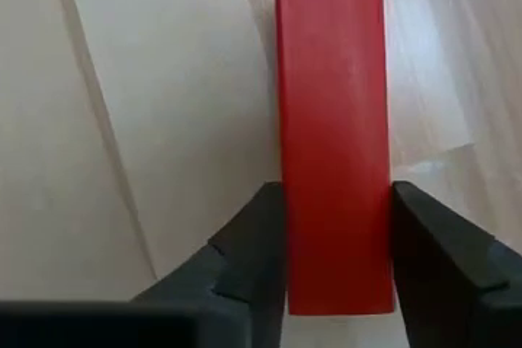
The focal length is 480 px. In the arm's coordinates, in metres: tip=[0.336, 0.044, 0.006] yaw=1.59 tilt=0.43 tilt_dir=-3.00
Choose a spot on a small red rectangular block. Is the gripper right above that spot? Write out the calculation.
Small red rectangular block: pixel (330, 137)
Spot straight below the gripper: (328, 205)
Offset right in the image ≈ 0.000 m
Offset up in the image ≈ 0.016 m
Image right, in the arm's axes = (cos(yaw), sin(yaw)) = (cos(1.59), sin(1.59)) = (-0.019, 1.000)
Image up, in the arm's axes = (-sin(yaw), cos(yaw)) = (-1.000, -0.019)
Move = offset right × image right + offset up × image up = 0.000 × (-0.019, 1.000) + 0.016 × (-1.000, -0.019) = (-0.016, 0.000) m
Target = tip + move = (0.336, 0.044) + (-0.016, 0.000) = (0.320, 0.044) m
Length of the move = √((-0.016)² + 0.000²) = 0.016 m
Lined up (within 0.02 m)? 0.016 < 0.02, so yes
